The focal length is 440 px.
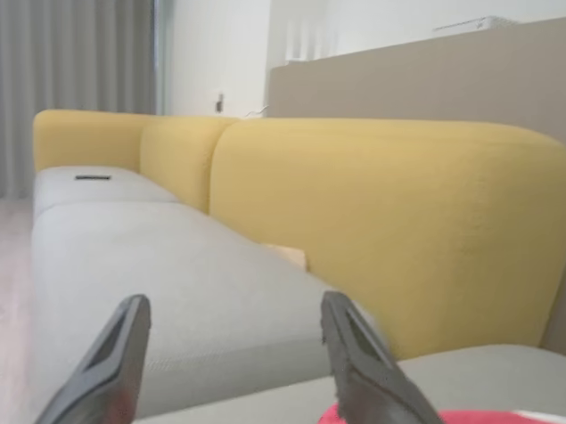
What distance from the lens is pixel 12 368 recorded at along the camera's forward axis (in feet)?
3.37

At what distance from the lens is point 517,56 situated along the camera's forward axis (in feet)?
3.27

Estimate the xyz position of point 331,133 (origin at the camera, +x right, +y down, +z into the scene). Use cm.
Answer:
(11.1, -18.3, 108.3)

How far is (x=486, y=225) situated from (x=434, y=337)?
8.07 inches

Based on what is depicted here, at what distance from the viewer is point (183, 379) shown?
56.0 cm

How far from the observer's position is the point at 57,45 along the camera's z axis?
3214 millimetres

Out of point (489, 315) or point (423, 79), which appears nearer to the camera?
point (489, 315)

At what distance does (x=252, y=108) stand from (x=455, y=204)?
144.7cm

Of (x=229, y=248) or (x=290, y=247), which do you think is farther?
(x=290, y=247)

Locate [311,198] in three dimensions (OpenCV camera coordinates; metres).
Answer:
(0.066, -0.031, 1.071)

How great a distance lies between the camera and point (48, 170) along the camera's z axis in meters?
2.34

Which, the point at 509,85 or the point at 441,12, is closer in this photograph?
the point at 509,85

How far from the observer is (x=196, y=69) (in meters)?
2.72

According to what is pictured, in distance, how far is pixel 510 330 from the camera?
810 mm

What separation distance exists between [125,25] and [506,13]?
2941mm

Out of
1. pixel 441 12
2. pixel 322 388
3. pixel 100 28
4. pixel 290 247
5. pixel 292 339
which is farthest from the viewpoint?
pixel 100 28

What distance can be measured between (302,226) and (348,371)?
102.1cm

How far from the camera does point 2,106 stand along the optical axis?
308.5cm

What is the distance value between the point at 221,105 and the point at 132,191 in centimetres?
86.1

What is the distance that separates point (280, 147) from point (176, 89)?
208.4cm

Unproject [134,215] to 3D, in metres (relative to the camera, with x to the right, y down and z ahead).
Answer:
(-0.434, 0.008, 1.247)

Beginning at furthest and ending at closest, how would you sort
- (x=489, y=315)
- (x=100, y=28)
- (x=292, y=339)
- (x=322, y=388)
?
(x=100, y=28) > (x=489, y=315) > (x=292, y=339) > (x=322, y=388)

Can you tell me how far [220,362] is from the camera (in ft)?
1.95
